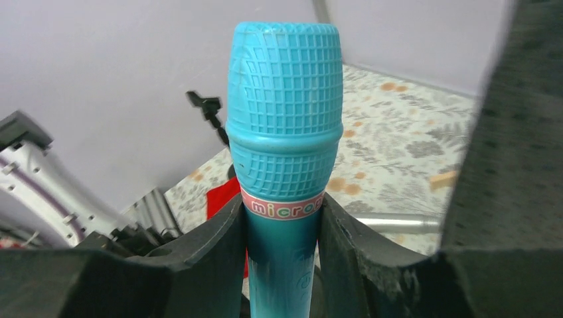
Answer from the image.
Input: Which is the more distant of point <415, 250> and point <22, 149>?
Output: point <415, 250>
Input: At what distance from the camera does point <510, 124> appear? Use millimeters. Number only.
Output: 167
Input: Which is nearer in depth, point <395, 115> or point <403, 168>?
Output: point <403, 168>
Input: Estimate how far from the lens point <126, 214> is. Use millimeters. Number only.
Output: 820
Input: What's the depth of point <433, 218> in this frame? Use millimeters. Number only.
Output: 490
